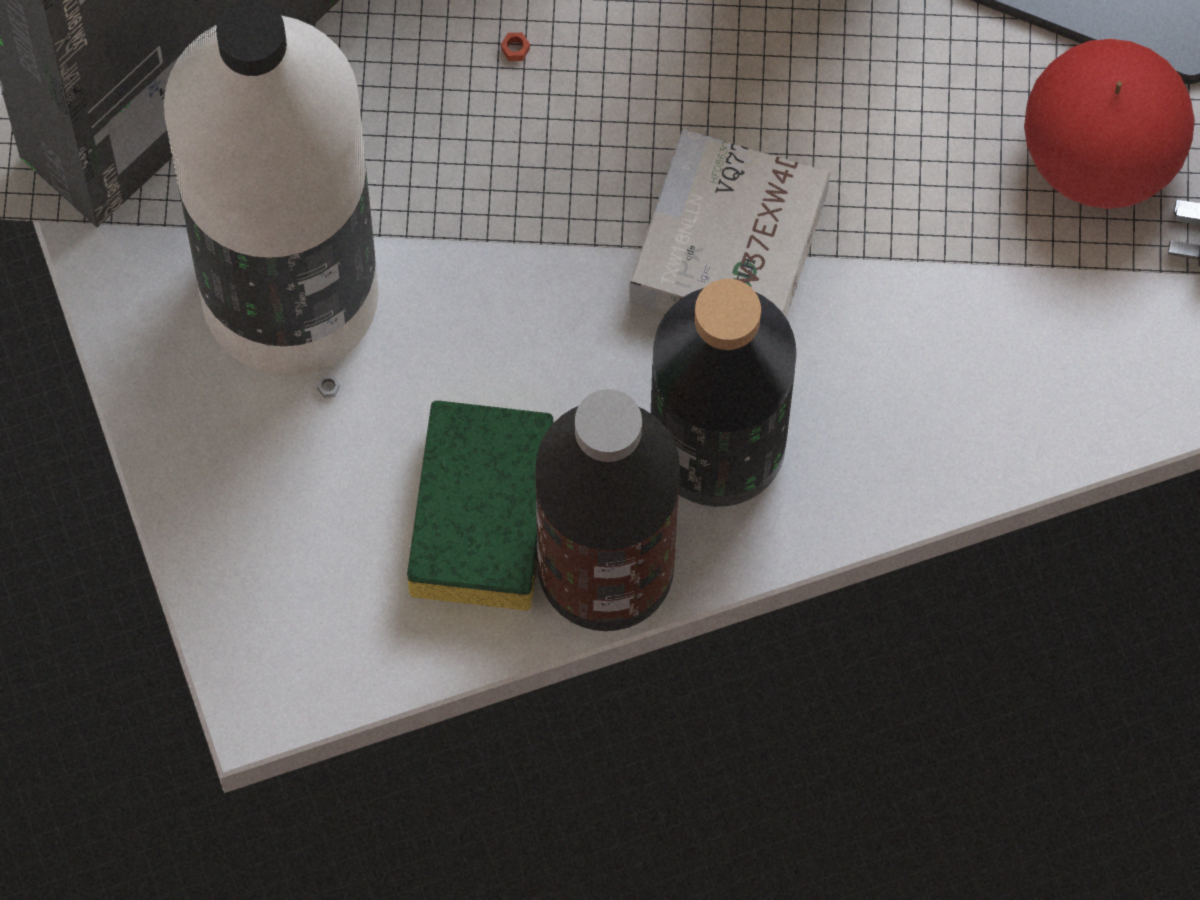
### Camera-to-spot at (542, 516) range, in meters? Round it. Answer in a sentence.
In camera coordinates, the spot at (542, 516) has a depth of 2.3 m.

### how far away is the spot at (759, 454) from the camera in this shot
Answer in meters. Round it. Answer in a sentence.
The camera sees the spot at (759, 454) at a depth of 2.3 m.

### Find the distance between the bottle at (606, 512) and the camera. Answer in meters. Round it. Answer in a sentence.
Measured from the camera, the bottle at (606, 512) is 2.2 m away.

